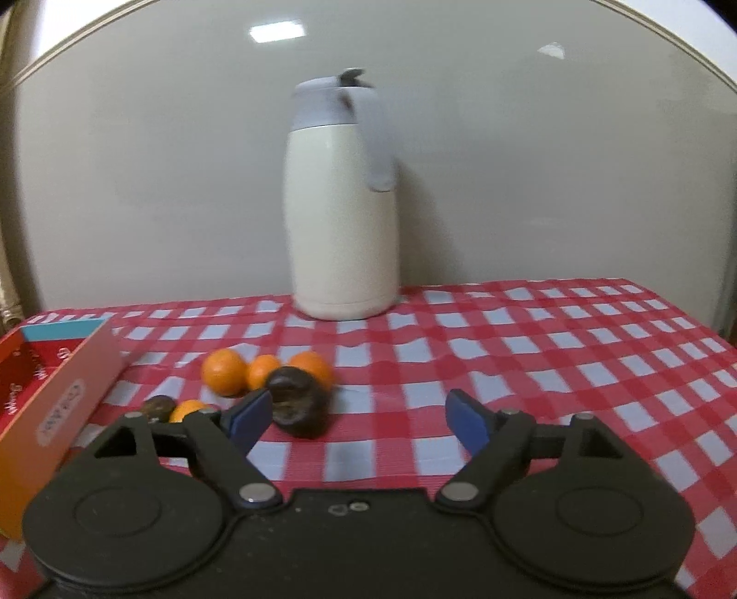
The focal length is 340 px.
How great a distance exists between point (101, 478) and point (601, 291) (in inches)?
21.62

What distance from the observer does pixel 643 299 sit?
0.374 metres

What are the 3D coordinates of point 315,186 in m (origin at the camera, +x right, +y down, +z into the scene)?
(-0.044, -0.125, 0.321)

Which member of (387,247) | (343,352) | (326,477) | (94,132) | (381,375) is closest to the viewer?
(326,477)

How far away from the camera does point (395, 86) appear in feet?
1.275

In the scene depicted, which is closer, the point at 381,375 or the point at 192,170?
the point at 381,375

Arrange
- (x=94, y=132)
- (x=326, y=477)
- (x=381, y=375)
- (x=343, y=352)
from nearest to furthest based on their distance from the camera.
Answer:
(x=326, y=477) → (x=381, y=375) → (x=343, y=352) → (x=94, y=132)

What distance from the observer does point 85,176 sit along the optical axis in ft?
1.372

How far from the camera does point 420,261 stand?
485 mm

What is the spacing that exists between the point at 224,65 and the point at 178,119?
104 mm

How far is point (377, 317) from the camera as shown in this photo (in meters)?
0.377

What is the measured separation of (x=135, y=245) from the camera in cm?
47.2

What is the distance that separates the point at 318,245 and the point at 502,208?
0.285m

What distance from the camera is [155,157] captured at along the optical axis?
0.420 meters

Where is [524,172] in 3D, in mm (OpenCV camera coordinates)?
(242, -206, 431)

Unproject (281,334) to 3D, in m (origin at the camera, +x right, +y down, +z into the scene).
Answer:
(-0.079, 0.021, 0.342)

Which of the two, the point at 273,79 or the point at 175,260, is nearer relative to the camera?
the point at 273,79

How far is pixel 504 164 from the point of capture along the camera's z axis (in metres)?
0.427

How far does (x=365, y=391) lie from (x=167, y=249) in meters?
0.410

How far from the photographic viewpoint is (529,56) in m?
0.358

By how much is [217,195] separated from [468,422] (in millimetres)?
466

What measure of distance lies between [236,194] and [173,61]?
0.835 ft

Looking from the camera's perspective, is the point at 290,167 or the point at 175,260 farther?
the point at 175,260
